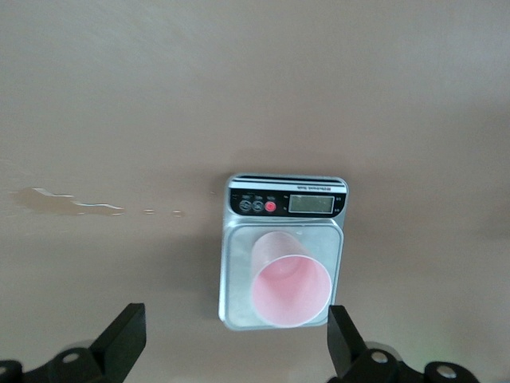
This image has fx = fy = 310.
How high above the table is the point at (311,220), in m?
0.031
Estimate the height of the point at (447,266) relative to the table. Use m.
0.000
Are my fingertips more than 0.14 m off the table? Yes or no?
yes
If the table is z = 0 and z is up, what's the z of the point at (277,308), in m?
0.065
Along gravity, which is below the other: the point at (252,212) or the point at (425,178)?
point at (425,178)
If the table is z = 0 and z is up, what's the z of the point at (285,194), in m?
0.029
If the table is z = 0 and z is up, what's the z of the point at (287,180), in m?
0.022
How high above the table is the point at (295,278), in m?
0.040
